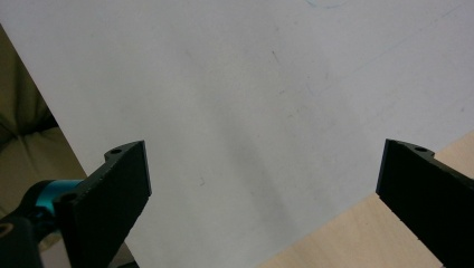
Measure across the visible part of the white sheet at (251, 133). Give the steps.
Real size ≈ 43.7 cm
Edge pixels: (64, 133), (465, 133)
Size in pixels = 465 − 64 = 401 px
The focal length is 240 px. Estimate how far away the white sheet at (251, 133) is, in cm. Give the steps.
Distance = focal length × real size / size in pixels = 240 × 43.7 / 401 = 26.2 cm
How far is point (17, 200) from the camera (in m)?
0.34
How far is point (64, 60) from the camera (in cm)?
26.1
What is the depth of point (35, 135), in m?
0.40
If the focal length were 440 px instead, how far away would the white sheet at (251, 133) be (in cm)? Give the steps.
Distance = focal length × real size / size in pixels = 440 × 43.7 / 401 = 48.0 cm
